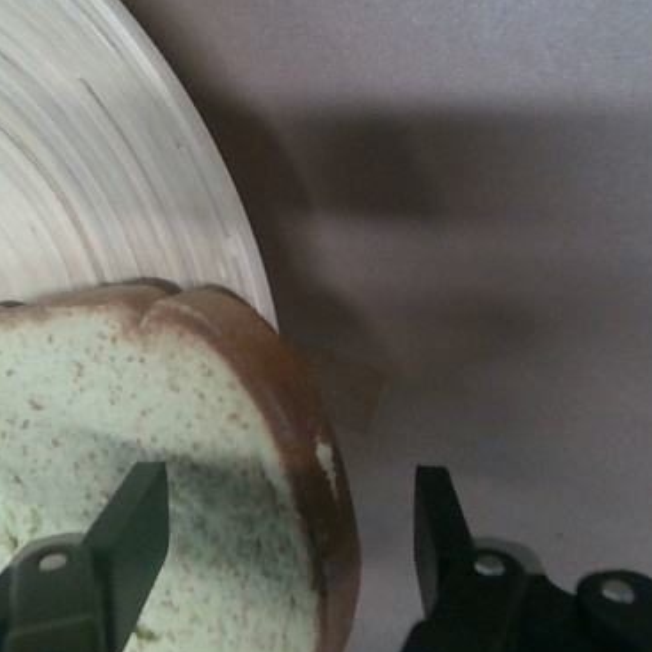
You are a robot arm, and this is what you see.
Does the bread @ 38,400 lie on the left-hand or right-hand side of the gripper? left
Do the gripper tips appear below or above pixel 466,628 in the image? above
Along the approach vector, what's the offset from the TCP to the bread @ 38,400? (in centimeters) roughly 1.5 centimeters
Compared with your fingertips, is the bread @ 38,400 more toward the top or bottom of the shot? top
